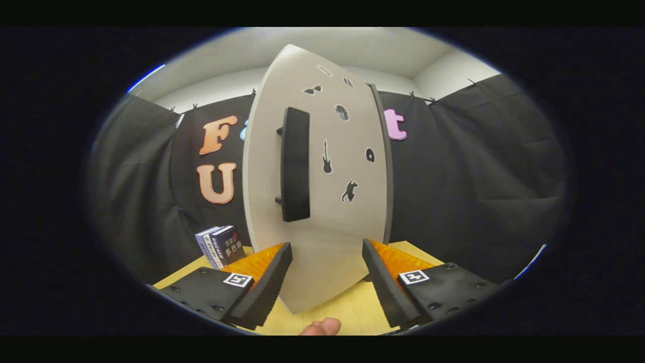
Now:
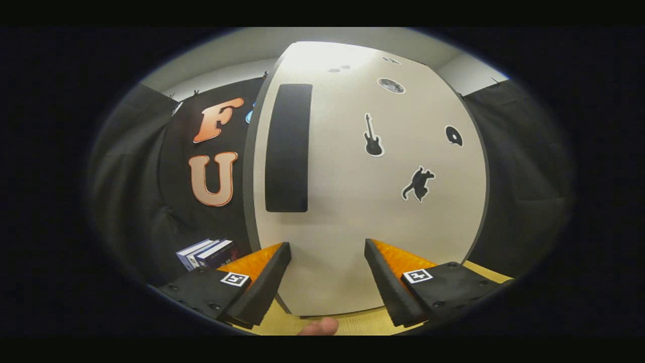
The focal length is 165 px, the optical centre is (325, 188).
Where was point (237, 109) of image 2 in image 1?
[233, 126]
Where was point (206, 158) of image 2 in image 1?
[212, 167]
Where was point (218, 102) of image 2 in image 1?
[216, 118]
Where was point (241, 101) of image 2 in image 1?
[235, 118]
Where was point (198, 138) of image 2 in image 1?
[203, 151]
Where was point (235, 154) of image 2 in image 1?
[234, 164]
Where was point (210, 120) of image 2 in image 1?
[212, 135]
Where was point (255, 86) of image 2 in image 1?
[246, 104]
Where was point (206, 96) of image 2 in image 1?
[204, 111]
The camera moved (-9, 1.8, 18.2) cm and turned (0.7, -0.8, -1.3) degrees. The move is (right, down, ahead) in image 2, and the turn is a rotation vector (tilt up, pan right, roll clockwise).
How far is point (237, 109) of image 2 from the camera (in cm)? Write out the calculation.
Same point in image 1: (233, 126)
Lens distortion: too large to triangulate
Estimated depth ≈ 68.9 cm
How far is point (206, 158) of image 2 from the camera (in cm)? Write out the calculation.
Same point in image 1: (212, 167)
Lens distortion: too large to triangulate
Estimated depth ≈ 68.0 cm
